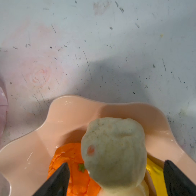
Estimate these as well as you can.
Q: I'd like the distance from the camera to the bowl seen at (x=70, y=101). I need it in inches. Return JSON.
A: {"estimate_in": 5.3}
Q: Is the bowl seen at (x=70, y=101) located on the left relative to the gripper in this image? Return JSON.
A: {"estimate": true}
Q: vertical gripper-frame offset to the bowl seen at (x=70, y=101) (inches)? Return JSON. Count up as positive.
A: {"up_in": 1.0}
